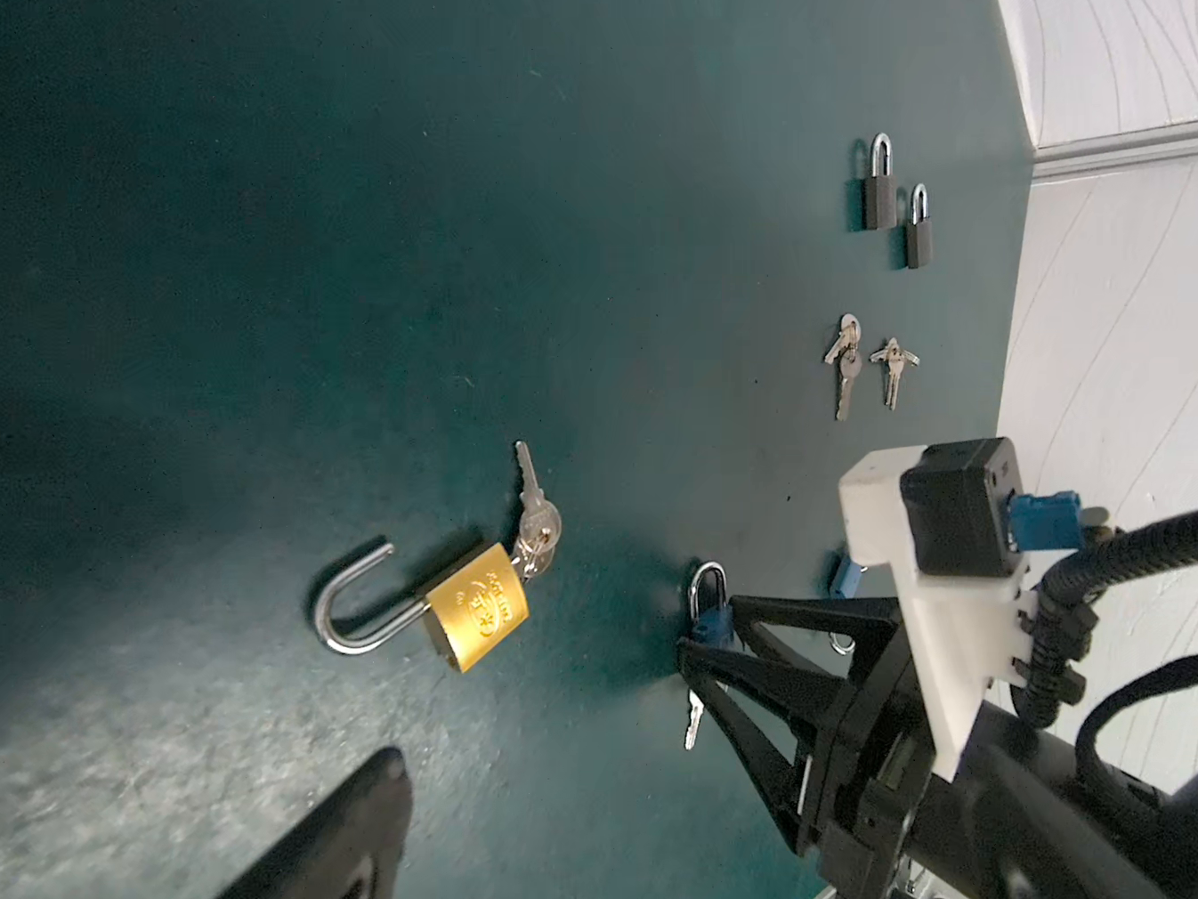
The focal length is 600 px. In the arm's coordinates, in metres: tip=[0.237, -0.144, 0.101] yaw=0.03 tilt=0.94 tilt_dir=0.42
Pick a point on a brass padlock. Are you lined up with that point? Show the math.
Brass padlock: pixel (477, 606)
Where the gripper would land if lowered vertically: (387, 626)
Error right in the picture ≈ 0.022 m
Error up in the picture ≈ -0.001 m
Picture right, in the arm's axes = (cos(yaw), sin(yaw)) = (cos(0.03), sin(0.03)) = (1.000, 0.030)
Picture up, in the arm's axes = (-sin(yaw), cos(yaw)) = (-0.030, 1.000)
Move = error right × picture right + error up × picture up = 0.022 × (1.000, 0.030) + (-0.001) × (-0.030, 1.000) = (0.022, 0.000) m
Goal = tip + move = (0.237, -0.144) + (0.022, 0.000) = (0.259, -0.144) m
Distance to move = √(0.022² + 0.000²) = 0.022 m
Lined up (within 0.02 m)? 0.022 ≥ 0.02, so no
